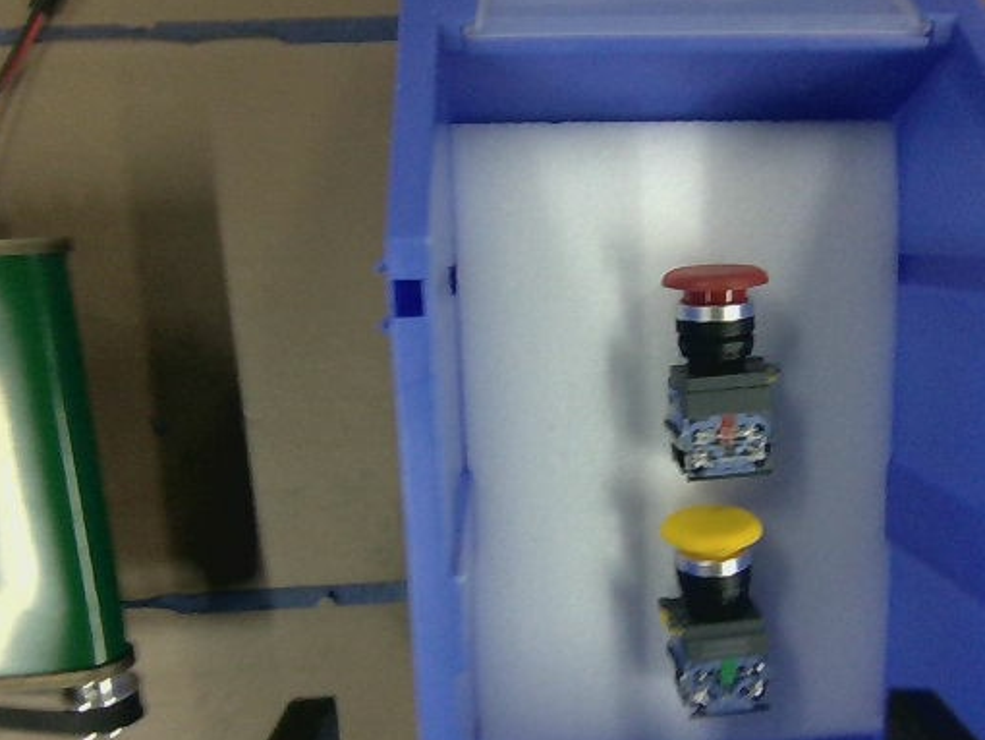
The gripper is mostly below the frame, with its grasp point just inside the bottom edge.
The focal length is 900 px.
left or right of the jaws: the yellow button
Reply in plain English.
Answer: Confirmed: right.
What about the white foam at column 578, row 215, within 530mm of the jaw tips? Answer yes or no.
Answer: yes
